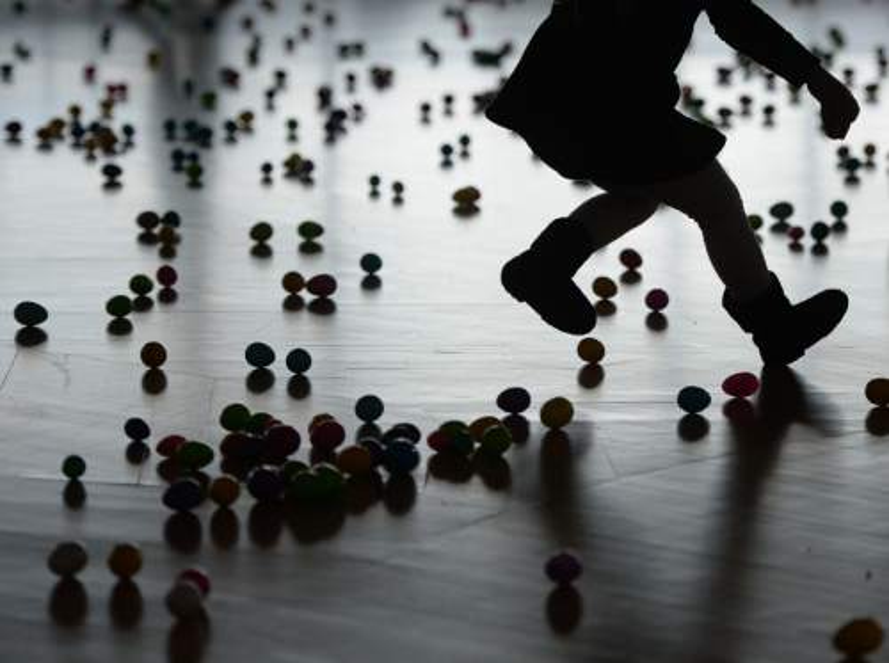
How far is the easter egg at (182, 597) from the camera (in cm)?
227.3
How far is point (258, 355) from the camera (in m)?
3.414
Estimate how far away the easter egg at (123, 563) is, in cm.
240.0
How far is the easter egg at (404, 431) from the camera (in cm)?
294.7
